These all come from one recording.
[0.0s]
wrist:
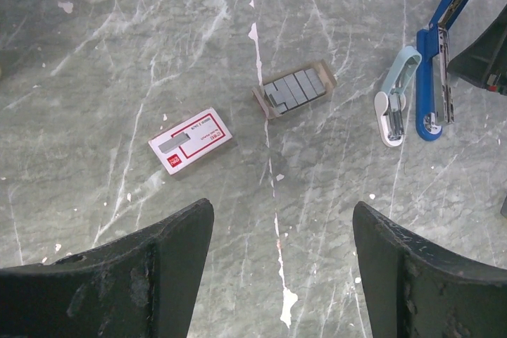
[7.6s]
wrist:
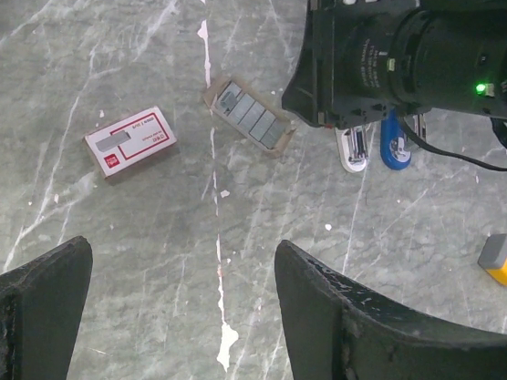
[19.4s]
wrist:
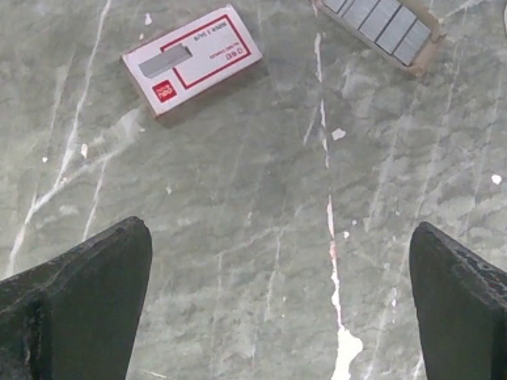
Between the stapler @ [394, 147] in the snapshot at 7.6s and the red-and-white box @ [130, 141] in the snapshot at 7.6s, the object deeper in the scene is the stapler.
